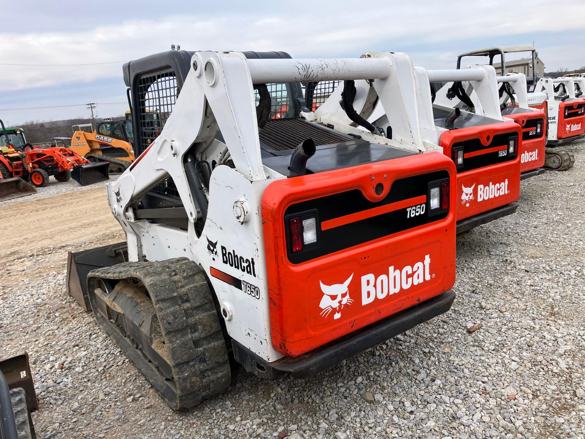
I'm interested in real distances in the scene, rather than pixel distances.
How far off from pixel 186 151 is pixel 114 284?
1.52m

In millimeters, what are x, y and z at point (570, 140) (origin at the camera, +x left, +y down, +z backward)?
(-6891, -1953, -11430)

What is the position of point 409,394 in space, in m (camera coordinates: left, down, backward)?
(-0.70, 1.04, -2.74)

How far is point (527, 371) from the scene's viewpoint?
9.44 feet

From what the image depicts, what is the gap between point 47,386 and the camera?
3.20m

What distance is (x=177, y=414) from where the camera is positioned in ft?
8.95

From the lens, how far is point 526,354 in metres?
3.06

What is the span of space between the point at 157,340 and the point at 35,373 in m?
1.29

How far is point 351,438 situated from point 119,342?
1.91 meters

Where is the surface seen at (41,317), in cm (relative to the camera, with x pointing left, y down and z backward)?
(238, 93, -438)

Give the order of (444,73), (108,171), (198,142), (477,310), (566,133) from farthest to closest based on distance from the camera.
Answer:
(108,171), (566,133), (444,73), (477,310), (198,142)

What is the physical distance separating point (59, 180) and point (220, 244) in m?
15.5

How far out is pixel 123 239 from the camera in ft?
23.2

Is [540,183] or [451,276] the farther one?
[540,183]

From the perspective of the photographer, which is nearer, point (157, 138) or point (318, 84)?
point (157, 138)

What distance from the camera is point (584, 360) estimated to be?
294cm

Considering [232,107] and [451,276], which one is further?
[451,276]

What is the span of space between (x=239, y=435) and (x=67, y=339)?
84.3 inches

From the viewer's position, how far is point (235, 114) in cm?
220

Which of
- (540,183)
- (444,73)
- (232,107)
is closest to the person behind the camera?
(232,107)

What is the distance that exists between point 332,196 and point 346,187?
85 millimetres

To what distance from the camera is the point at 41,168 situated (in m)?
15.1

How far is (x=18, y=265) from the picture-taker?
6.30 m
